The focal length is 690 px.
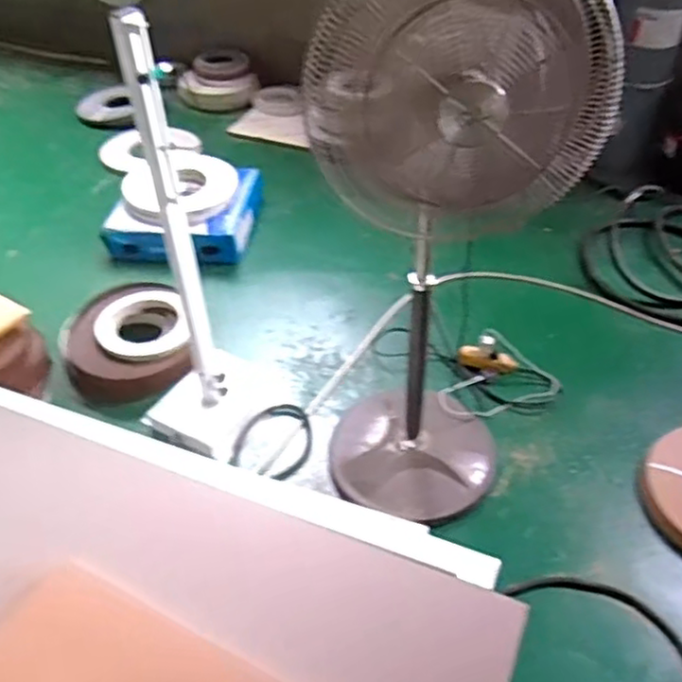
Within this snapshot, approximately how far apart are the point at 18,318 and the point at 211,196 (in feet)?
2.73

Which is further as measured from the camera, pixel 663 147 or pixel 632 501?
pixel 663 147

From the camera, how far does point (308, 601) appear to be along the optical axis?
0.85 m

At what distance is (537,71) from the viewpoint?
3.491ft

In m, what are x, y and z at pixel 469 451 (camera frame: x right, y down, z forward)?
(0.337, 0.289, 1.791)

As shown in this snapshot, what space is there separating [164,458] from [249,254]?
152.9 centimetres

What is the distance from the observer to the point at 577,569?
1549 millimetres

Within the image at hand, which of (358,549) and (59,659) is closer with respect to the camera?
(59,659)

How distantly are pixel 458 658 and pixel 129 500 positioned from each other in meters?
0.44

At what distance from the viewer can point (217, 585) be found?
0.85 meters

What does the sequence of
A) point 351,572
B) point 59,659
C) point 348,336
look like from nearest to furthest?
1. point 59,659
2. point 351,572
3. point 348,336

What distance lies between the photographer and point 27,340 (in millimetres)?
1990

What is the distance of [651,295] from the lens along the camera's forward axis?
2.30 metres

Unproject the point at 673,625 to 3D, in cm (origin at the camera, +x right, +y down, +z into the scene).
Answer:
(72.2, 61.8, 145.8)

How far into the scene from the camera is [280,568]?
86.1 centimetres

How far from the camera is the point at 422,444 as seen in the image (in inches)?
69.62

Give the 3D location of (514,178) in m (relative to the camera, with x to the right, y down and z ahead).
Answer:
(0.276, -0.259, 1.083)

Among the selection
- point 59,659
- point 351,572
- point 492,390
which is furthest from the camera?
point 492,390

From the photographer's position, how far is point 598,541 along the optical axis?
1608 mm

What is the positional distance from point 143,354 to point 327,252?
2.567 feet

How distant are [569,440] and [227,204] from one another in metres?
1.43

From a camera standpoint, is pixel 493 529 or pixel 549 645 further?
pixel 493 529

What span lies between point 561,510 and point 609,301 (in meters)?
0.85
